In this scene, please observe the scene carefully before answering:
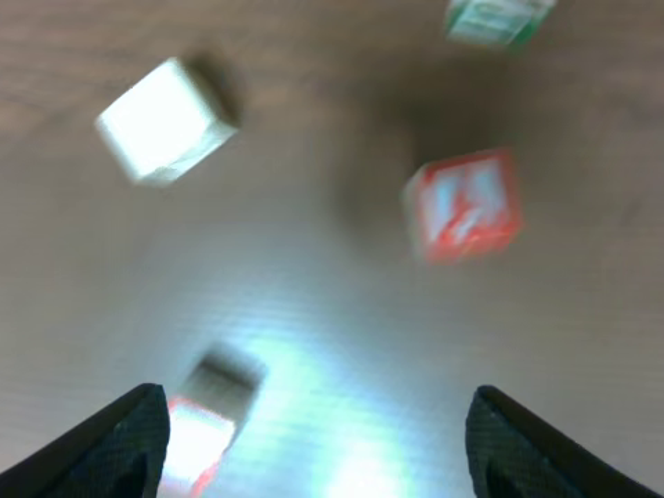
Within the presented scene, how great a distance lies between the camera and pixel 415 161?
0.611ft

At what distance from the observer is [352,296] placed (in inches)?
7.64

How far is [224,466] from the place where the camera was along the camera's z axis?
20.7cm

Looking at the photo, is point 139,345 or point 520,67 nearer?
point 520,67

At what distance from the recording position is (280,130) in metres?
0.19

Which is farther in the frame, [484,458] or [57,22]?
[57,22]

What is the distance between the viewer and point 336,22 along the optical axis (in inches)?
7.21

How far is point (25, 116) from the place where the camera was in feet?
0.65

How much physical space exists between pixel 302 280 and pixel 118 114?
0.10 m

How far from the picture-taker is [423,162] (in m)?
0.19

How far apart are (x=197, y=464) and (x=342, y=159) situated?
13.5 cm

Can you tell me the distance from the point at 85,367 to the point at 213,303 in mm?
72

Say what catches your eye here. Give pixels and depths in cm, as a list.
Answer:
- white block [166,121]: 16.3 cm
- red block [464,205]: 15.7 cm

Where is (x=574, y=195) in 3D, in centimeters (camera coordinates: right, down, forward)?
(9.7, -2.1, 18.3)

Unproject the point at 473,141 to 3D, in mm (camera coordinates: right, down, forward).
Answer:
(57, -43, 184)

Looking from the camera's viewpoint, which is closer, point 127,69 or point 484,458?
point 484,458

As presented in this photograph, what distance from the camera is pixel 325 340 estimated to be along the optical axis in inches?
7.76

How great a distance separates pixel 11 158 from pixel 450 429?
23.3 cm
